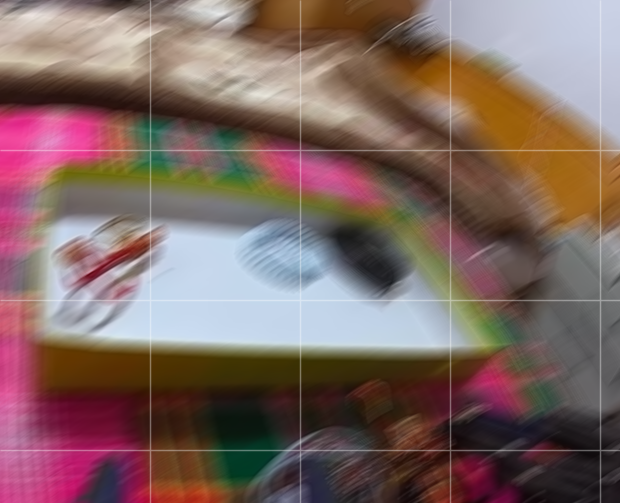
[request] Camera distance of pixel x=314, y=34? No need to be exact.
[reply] approximately 1925 mm
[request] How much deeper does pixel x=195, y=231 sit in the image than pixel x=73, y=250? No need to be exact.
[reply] approximately 104 mm
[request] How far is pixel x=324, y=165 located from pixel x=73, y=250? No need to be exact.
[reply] approximately 355 mm
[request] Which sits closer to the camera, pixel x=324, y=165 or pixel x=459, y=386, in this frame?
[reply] pixel x=459, y=386
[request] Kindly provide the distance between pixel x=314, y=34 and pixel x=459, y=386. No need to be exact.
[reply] approximately 2003 mm
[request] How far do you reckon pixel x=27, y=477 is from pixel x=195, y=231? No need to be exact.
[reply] approximately 190 mm
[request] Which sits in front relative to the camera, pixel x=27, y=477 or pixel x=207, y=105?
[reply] pixel x=27, y=477
